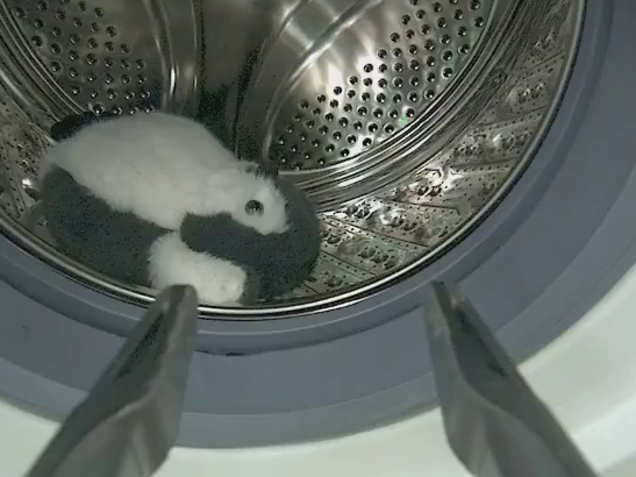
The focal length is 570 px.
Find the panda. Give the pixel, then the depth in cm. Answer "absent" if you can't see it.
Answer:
(154,177), 41.1 cm
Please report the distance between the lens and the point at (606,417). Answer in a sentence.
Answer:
Measured from the camera, the point at (606,417) is 27.9 cm away.
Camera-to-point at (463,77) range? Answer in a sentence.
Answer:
The point at (463,77) lies at roughly 58.0 cm from the camera.
